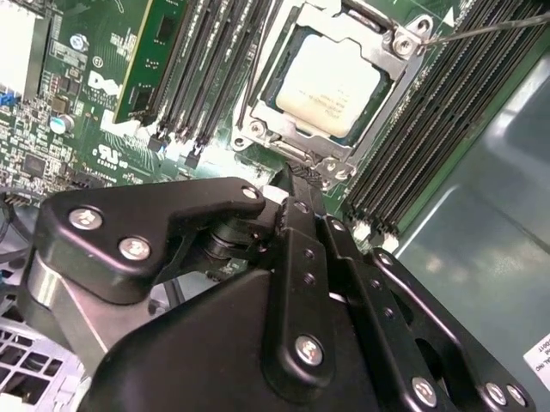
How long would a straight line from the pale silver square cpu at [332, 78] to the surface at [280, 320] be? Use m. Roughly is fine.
0.14 m
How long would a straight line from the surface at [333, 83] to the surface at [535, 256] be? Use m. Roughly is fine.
0.12 m
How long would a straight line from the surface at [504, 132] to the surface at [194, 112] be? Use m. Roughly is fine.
0.17 m
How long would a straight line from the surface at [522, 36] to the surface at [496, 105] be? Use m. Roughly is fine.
0.03 m
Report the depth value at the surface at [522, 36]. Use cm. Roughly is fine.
17 cm
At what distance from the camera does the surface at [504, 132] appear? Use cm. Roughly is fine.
18 cm
